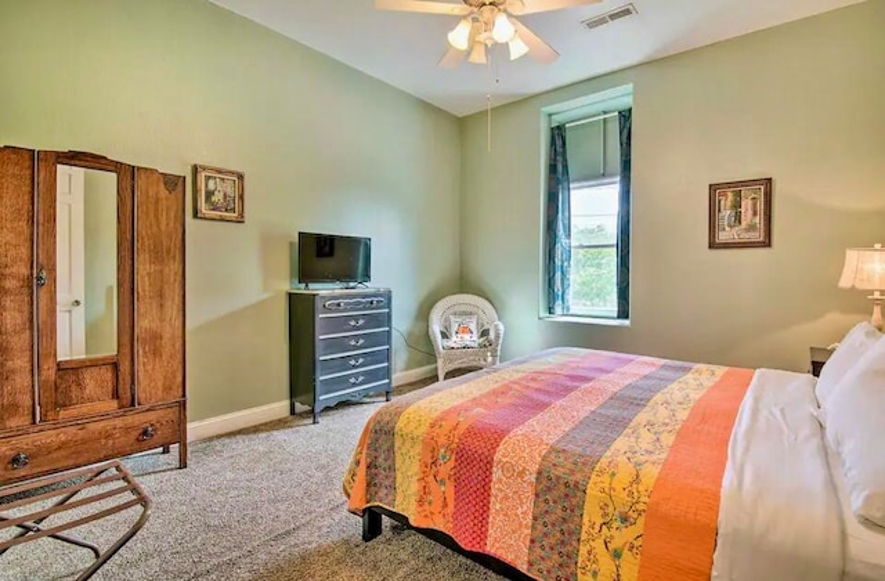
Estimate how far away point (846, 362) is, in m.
1.88
